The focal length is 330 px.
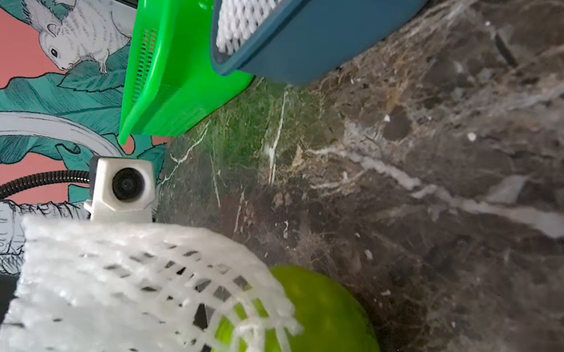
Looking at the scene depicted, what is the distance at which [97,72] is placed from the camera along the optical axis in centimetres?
67.6

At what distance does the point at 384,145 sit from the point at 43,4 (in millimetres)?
748

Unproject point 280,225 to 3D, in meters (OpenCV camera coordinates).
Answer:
(-0.002, 0.035, 0.243)

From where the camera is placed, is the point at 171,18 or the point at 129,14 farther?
the point at 129,14

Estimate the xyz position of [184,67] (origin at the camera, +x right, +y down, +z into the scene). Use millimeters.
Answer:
(-83, -84, 280)

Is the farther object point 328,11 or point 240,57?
point 240,57

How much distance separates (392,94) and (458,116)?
0.128 ft

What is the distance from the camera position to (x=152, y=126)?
0.446 metres

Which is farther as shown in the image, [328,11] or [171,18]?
[171,18]

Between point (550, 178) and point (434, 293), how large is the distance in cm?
5.5

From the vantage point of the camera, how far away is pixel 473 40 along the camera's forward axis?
0.470 feet

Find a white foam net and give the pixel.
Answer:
[120, 308]

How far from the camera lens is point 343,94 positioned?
0.210m

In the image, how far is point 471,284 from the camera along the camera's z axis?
12.3 centimetres

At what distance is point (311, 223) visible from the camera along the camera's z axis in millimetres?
211

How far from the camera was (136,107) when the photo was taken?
317 mm

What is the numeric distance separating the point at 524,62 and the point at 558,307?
0.253ft

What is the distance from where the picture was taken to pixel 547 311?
10.3 centimetres
